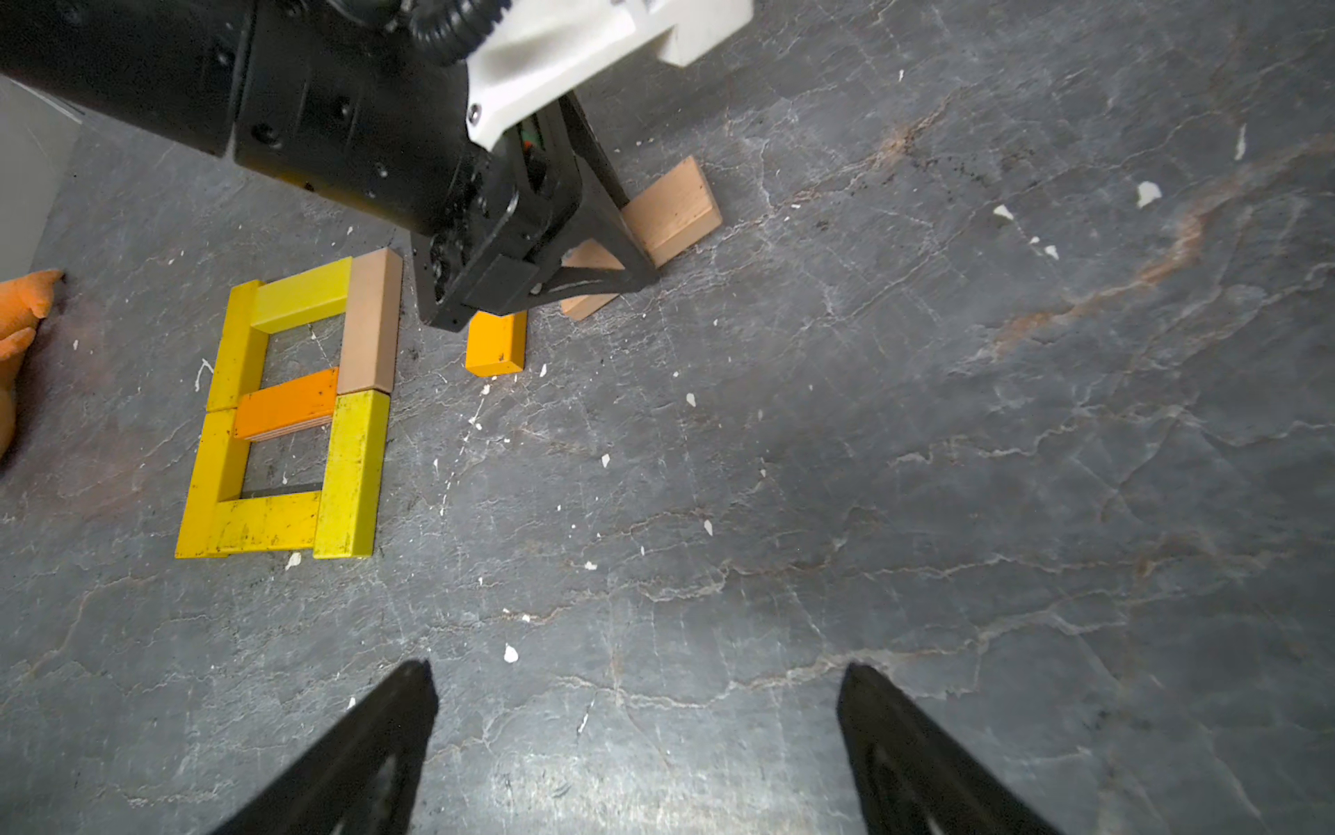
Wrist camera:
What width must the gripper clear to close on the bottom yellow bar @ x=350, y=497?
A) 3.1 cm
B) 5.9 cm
A) 3.1 cm
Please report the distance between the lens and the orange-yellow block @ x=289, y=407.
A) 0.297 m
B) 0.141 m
A) 0.297 m
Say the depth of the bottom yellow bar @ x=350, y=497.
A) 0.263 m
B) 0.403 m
A) 0.263 m
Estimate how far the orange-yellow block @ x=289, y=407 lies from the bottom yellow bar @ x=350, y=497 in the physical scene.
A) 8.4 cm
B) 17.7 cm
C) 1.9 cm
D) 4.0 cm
A) 8.4 cm
